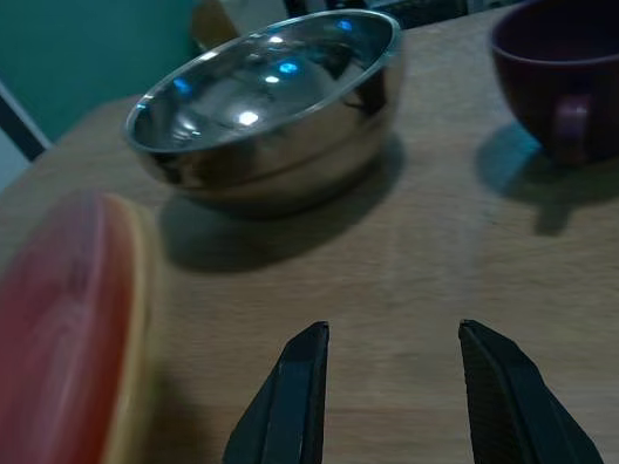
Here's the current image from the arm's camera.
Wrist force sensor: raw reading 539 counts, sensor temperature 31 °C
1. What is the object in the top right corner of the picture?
A dark purple cup
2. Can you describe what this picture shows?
A robot gripper's two dark fingers reach over a wooden-looking table holding a shiny metal bowl, a dark cup with a handle, and a blurry red and cream object at the left.
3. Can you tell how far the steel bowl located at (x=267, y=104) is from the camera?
33.9 centimeters
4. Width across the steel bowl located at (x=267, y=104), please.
15.2 centimeters
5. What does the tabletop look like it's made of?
The tabletop looks like it's made of wood.
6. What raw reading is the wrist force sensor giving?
The wrist force sensor's raw reading is 539 counts.
